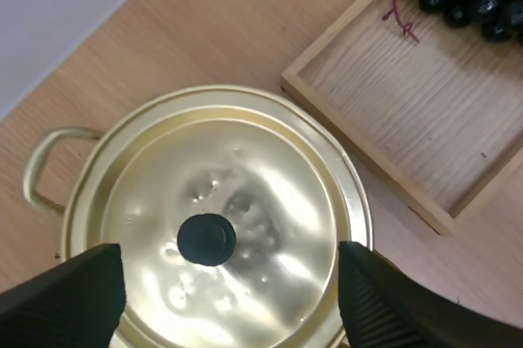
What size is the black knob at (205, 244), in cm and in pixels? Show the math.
True span ≈ 2.4 cm
Endpoints: (201, 264), (212, 213)
Span in the image = sqrt((212 - 201)^2 + (264 - 213)^2) = 52 px
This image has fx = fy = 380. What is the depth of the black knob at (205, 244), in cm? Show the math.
Depth = focal length * true span / span in the image = 380 * 2.4 / 52 = 17.5 cm
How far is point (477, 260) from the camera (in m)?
0.262
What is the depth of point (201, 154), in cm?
21.3
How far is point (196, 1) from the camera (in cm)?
30.5
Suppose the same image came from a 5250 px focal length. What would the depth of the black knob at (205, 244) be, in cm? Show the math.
Depth = focal length * true span / span in the image = 5250 * 2.4 / 52 = 242.3 cm
